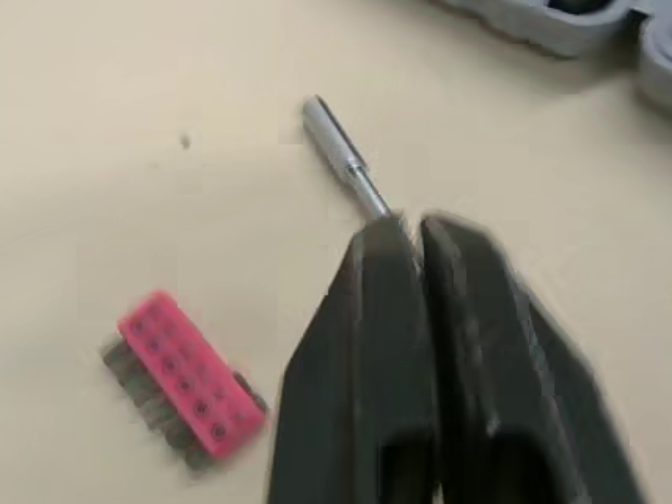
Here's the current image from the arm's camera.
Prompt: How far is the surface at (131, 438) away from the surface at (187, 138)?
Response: Best guess: 0.111 metres.

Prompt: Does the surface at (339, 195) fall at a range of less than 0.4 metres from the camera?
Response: Yes

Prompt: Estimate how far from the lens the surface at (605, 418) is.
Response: Somewhere near 0.060 metres.

